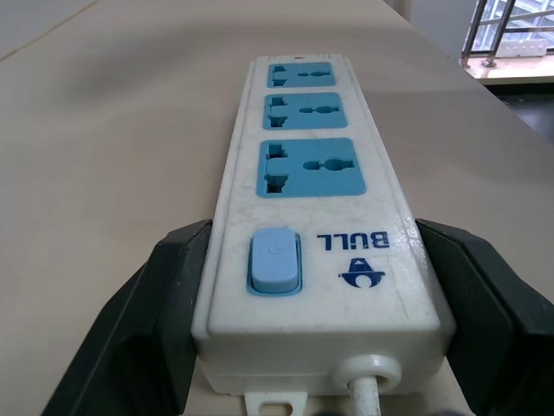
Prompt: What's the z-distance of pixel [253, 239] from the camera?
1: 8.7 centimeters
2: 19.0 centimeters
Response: 1

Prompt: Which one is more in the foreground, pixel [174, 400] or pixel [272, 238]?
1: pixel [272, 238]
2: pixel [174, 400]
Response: 2

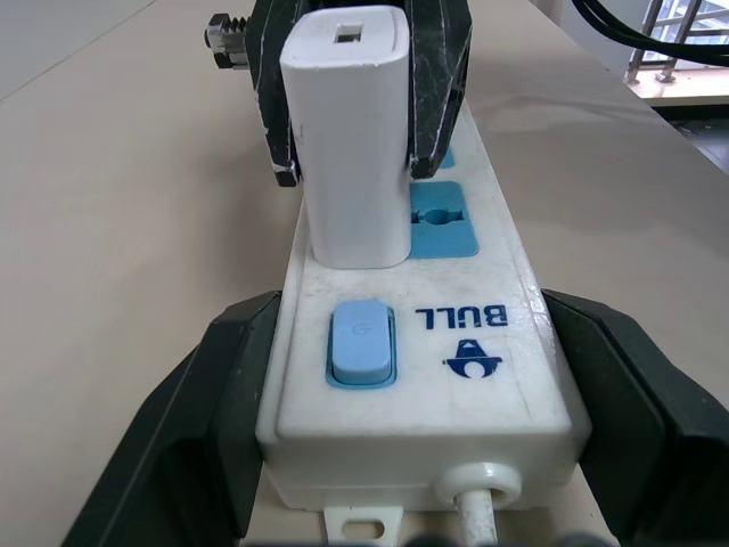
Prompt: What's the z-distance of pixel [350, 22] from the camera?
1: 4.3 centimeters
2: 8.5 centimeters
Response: 2

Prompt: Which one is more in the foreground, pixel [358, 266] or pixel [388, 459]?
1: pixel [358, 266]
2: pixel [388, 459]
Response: 2

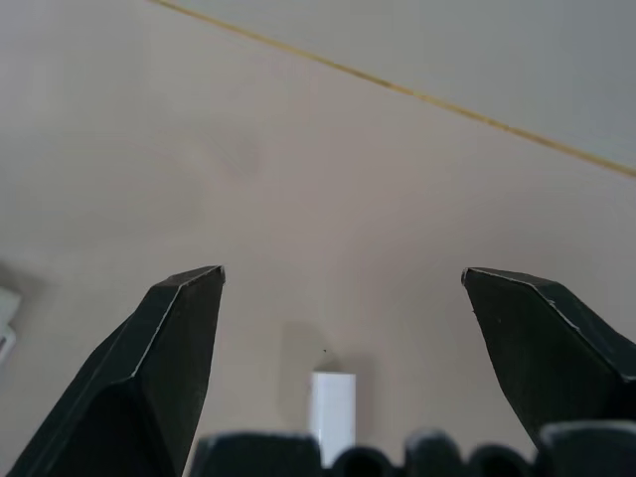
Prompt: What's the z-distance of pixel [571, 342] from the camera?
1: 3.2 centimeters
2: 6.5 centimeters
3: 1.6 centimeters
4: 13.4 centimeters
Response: 2

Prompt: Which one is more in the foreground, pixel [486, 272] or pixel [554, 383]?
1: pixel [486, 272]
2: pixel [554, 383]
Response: 2

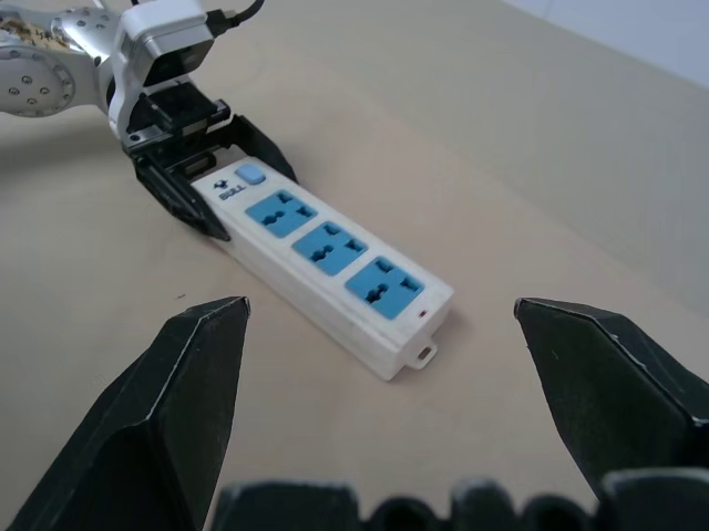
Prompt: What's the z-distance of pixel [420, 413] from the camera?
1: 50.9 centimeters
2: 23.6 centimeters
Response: 2

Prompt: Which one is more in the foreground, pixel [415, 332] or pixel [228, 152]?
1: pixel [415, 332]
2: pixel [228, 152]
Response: 1

